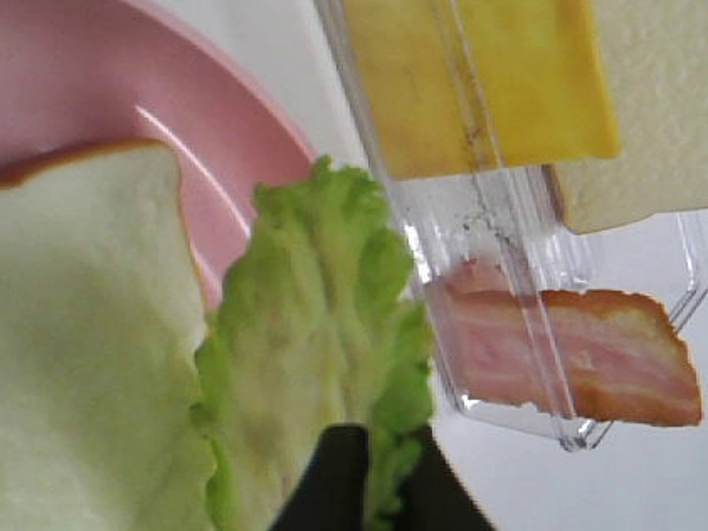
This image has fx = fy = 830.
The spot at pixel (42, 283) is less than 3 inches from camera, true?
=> No.
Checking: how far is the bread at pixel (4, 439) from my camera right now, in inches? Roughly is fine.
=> Around 6 inches.
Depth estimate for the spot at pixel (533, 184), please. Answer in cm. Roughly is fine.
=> Somewhere near 35 centimeters.
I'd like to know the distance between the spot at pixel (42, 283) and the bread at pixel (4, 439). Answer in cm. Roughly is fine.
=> I'd say 3 centimeters.
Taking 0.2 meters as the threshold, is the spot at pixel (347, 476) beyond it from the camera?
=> No.
